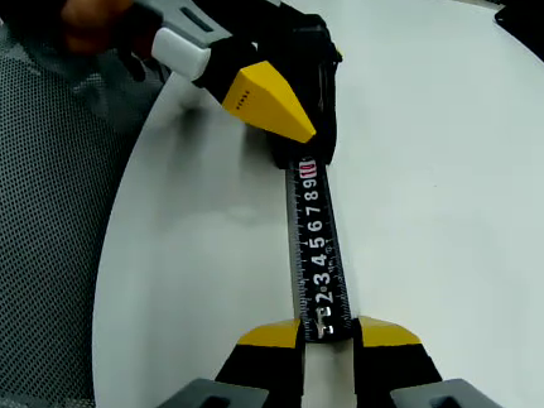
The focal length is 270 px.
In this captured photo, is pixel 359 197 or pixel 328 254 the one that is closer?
pixel 328 254

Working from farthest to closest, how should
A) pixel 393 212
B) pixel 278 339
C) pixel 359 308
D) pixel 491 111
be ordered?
1. pixel 491 111
2. pixel 393 212
3. pixel 359 308
4. pixel 278 339

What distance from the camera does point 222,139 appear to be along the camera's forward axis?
207 mm

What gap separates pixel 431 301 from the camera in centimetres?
11.6

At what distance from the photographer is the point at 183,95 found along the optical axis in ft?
0.85

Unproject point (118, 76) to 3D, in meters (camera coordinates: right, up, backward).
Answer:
(-0.182, 0.138, -0.244)

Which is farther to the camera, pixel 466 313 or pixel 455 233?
pixel 455 233

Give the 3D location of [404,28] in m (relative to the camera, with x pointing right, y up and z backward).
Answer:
(0.168, 0.239, -0.272)

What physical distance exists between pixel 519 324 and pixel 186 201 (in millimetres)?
228

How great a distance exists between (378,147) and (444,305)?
0.11 meters

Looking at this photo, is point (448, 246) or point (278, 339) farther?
point (448, 246)

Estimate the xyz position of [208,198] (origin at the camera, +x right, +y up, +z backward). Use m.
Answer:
(-0.043, 0.003, -0.179)

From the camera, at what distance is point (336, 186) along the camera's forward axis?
16.4cm

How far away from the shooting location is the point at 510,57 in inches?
8.60

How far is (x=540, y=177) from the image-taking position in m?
0.13

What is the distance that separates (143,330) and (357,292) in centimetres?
13.0

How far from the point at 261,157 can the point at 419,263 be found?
0.12m

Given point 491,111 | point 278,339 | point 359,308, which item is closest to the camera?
point 278,339

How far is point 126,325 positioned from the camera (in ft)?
0.47

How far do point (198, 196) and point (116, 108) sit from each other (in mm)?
166

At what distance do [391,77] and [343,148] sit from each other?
107 mm

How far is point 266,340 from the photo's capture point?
0.09 meters

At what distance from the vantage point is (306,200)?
0.490ft
